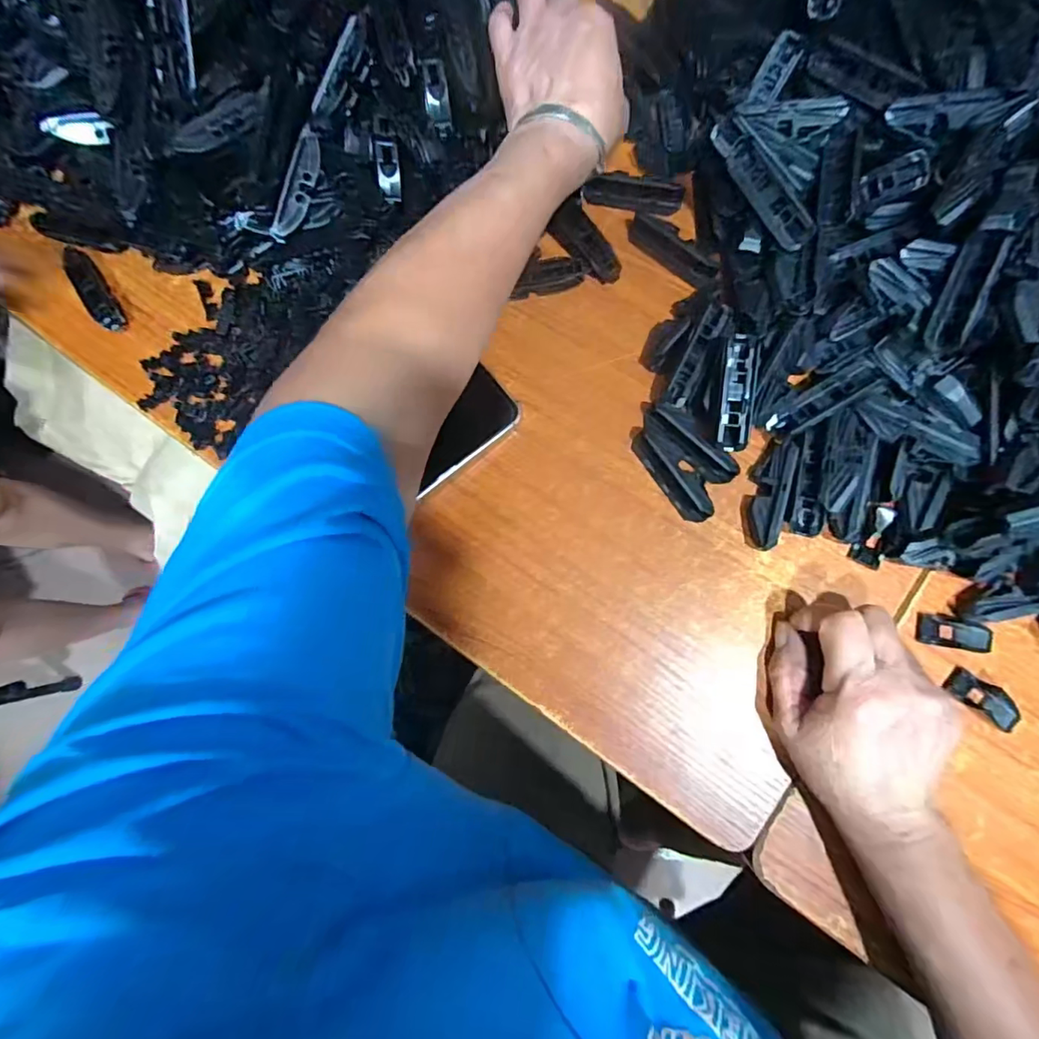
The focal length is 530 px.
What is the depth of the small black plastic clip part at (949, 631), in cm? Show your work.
Opposite edges: (915, 626), (992, 640)
Actual size ≈ 4.9 cm
Apparent size = √((992 − 915)² + (640 − 626)²) = 78 px
Distance from the camera = focal length × actual size / apparent size = 530 × 4.9 / 78 = 33.3 cm
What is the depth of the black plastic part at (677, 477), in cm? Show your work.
Opposite edges: (639, 430), (707, 520)
Actual size ≈ 7.6 cm
Apparent size = √((707 − 639)² + (520 − 430)²) = 113 px
Distance from the camera = focal length × actual size / apparent size = 530 × 7.6 / 113 = 35.6 cm
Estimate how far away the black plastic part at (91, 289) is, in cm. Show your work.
Opposite edges: (66, 246), (118, 331)
Actual size ≈ 7.8 cm
Apparent size = √((118 − 66)² + (331 − 246)²) = 100 px
Distance from the camera = focal length × actual size / apparent size = 530 × 7.8 / 100 = 41.3 cm
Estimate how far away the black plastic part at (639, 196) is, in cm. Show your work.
Opposite edges: (584, 185), (683, 202)
Actual size ≈ 7.5 cm
Apparent size = √((683 − 584)² + (202 − 185)²) = 100 px
Distance from the camera = focal length × actual size / apparent size = 530 × 7.5 / 100 = 39.8 cm
